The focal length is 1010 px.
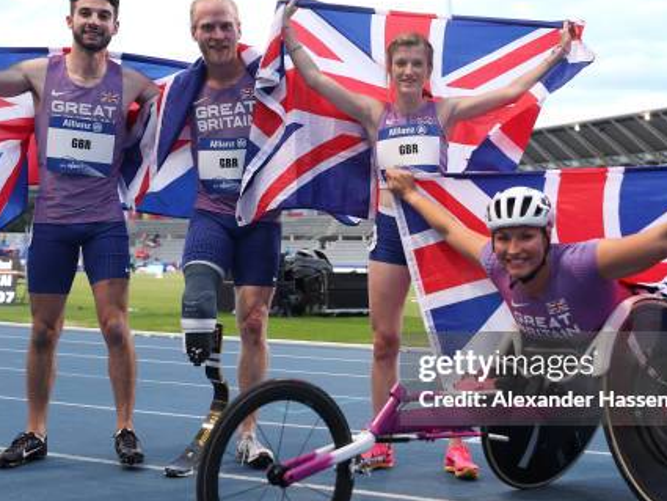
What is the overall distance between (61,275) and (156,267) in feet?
155

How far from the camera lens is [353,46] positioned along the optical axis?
5.57 meters

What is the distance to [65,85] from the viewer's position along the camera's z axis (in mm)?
5313

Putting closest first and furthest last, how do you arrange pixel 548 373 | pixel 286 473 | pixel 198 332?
pixel 286 473 < pixel 548 373 < pixel 198 332

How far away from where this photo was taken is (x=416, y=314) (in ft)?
63.4

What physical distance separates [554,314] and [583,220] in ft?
1.67

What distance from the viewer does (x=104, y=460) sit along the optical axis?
18.0 feet

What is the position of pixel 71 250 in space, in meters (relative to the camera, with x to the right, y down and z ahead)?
(-1.40, 0.00, 5.37)

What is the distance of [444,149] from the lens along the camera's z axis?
5.19m

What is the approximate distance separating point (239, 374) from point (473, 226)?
1555 mm

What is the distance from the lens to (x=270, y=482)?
11.5 feet

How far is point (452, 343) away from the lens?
4609 millimetres

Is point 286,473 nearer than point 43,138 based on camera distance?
Yes

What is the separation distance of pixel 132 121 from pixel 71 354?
7.11 meters

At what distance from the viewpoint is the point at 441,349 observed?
4.56 m

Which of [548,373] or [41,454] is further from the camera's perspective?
[41,454]

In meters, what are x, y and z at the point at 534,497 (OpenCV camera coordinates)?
(0.94, 1.15, 4.72)

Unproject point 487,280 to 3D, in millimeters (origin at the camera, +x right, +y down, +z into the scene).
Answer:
(686, 133, 4524)

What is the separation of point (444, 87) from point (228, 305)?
13.3m

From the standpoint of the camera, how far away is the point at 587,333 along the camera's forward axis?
408cm

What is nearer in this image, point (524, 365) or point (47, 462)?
point (524, 365)

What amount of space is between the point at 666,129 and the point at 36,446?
158ft

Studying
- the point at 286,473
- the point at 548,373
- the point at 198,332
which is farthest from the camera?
the point at 198,332
